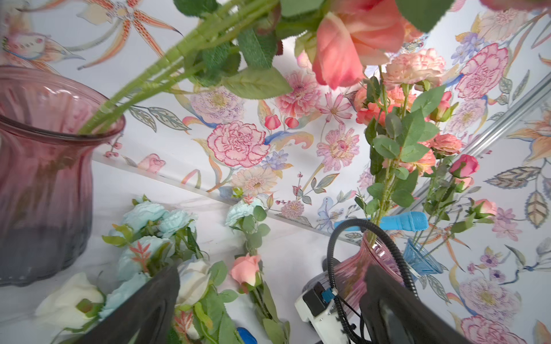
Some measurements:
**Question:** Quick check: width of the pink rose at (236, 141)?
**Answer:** 13.6 cm

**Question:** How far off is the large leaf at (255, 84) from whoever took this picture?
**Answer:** 17.3 cm

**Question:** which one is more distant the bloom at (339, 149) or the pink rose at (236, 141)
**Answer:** the bloom

